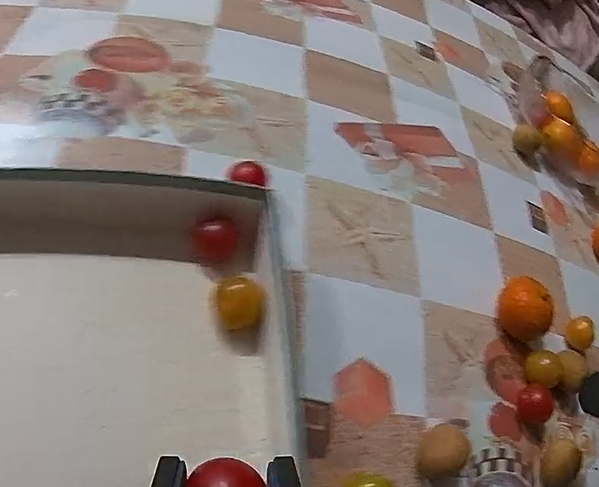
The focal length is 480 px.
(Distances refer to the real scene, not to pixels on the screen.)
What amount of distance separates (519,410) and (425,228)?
0.115 metres

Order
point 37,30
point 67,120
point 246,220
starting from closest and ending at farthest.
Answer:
point 246,220
point 67,120
point 37,30

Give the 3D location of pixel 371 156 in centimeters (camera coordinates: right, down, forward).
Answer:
(4.5, -5.4, 29.4)

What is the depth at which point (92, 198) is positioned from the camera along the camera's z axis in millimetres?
193

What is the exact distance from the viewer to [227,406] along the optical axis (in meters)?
0.182

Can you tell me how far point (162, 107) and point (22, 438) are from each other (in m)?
0.190

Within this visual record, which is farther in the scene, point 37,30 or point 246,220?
point 37,30

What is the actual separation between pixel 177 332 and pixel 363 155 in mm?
162

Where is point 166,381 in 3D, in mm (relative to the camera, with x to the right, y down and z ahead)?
(-52, 54, 179)

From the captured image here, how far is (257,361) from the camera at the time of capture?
0.198m

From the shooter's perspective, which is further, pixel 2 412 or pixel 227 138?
pixel 227 138

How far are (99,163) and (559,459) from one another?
284mm

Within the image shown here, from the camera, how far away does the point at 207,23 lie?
32.0cm

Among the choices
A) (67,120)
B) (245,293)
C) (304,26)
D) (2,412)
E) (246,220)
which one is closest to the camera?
(2,412)

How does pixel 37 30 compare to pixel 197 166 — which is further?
pixel 37 30

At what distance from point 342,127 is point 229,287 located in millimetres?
151

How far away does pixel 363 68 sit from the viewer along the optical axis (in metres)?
0.347

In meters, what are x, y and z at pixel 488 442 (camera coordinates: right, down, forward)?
(0.102, 0.097, 0.221)

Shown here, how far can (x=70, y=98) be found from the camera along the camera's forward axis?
24.5cm

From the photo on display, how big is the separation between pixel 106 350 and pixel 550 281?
0.924ft

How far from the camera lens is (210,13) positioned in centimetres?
32.8

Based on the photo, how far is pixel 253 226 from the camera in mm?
219

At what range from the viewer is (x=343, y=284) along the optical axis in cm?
23.7
